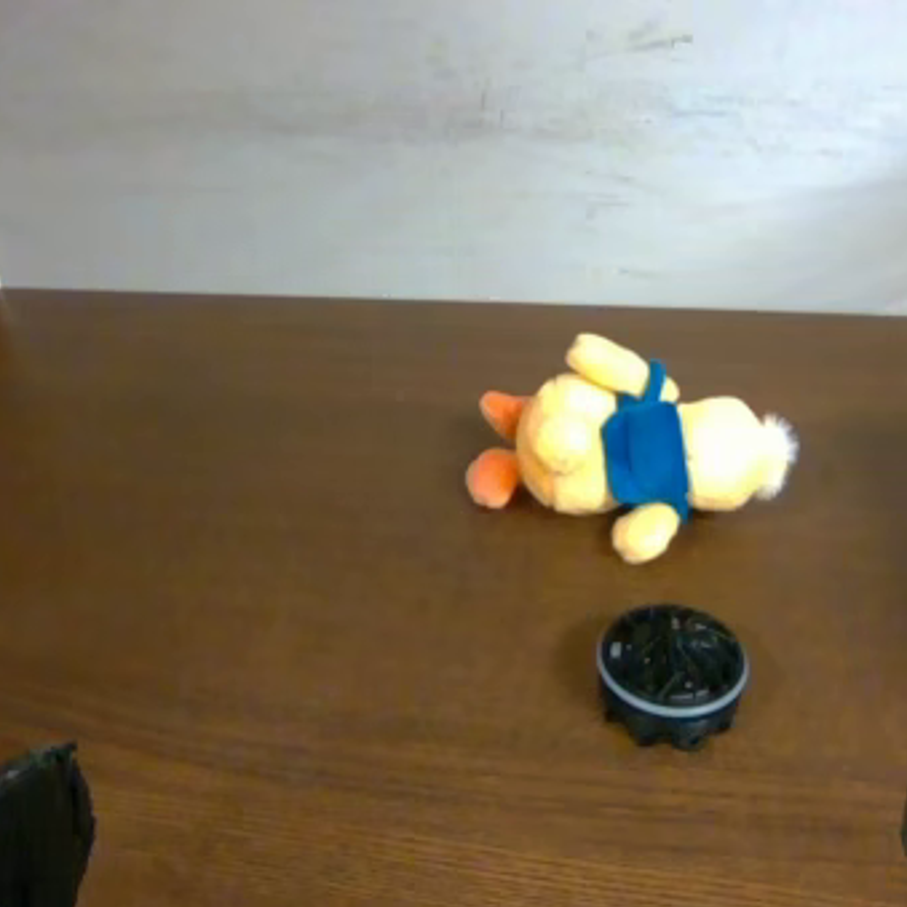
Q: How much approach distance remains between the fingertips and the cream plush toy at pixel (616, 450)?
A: 10.9 in
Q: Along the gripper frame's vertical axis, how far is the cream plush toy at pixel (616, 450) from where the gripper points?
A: down by 3.2 in
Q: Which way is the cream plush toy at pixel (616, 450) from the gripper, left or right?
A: right
